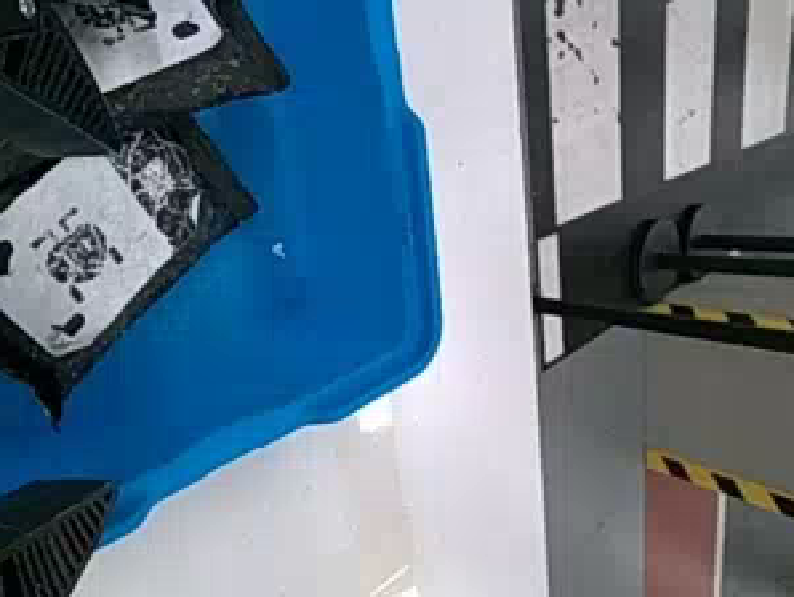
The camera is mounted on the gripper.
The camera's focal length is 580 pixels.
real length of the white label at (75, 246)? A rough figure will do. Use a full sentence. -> The physical length of the white label at (75, 246) comes to roughly 9 centimetres.
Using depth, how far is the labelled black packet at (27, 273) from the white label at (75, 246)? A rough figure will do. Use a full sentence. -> The white label at (75, 246) lies at a distance from the labelled black packet at (27, 273) of about 2 centimetres.
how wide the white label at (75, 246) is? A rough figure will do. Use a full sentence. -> A grasp on the white label at (75, 246) requires a jaw opening of about 5 centimetres.
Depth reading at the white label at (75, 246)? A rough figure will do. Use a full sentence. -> Judging by eye, the white label at (75, 246) is 21 centimetres from the camera.
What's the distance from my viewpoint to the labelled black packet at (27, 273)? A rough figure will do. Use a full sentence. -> The distance between the lens and the labelled black packet at (27, 273) is 20 centimetres.
